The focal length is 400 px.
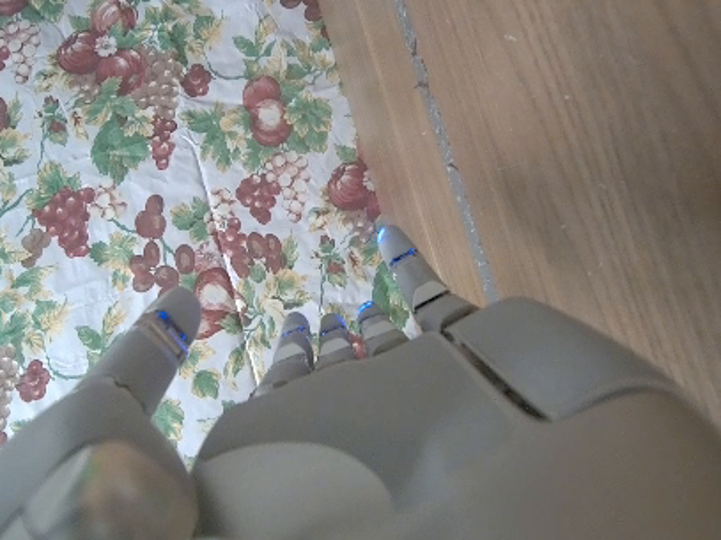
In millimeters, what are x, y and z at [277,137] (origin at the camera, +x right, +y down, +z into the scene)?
(-116, -167, 531)

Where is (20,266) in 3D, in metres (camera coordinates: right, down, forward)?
(-0.439, -0.004, 0.467)

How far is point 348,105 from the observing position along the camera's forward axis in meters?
0.549

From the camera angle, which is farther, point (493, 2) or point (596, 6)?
point (493, 2)

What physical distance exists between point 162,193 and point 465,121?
41.3 cm

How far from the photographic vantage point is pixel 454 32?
0.229m

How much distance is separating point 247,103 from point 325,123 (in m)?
0.110

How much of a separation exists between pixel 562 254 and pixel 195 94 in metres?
0.507

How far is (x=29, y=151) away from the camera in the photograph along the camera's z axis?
48.6 cm

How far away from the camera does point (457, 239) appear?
1.013 ft

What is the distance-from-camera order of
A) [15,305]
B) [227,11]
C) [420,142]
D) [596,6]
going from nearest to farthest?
[596,6] → [420,142] → [15,305] → [227,11]

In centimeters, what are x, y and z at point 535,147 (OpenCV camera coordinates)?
(7.9, -5.2, 19.1)

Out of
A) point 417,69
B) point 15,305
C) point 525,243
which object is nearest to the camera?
point 525,243

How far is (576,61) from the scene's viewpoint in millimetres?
155

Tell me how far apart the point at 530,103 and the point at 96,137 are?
0.543 meters

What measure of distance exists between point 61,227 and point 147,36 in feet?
0.892

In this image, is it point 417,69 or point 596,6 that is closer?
point 596,6

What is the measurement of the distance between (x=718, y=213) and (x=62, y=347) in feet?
1.939

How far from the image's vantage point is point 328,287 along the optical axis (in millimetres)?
521

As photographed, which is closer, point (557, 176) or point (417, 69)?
point (557, 176)

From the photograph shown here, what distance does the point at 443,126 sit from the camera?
0.279 meters

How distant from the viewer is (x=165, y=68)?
522mm

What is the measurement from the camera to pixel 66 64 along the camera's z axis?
506 millimetres
